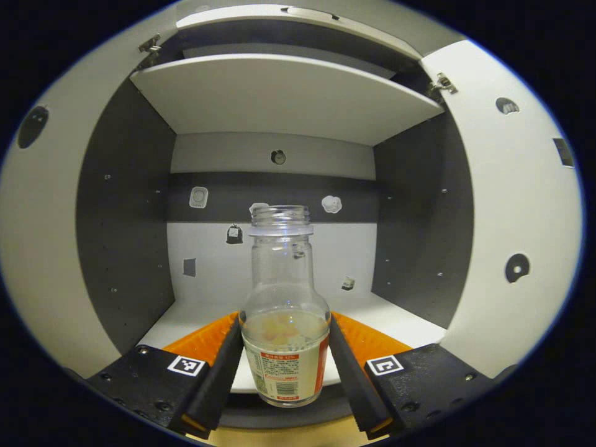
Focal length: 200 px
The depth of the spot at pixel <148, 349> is 5.7 centimeters.
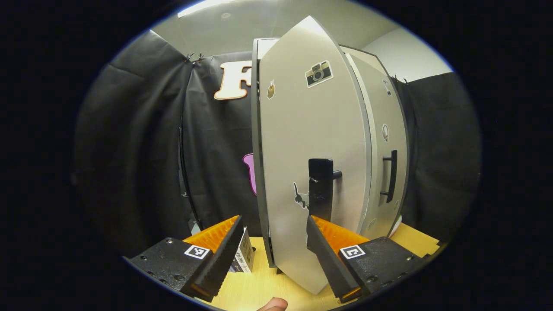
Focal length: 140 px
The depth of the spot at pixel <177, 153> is 54.8 centimeters.
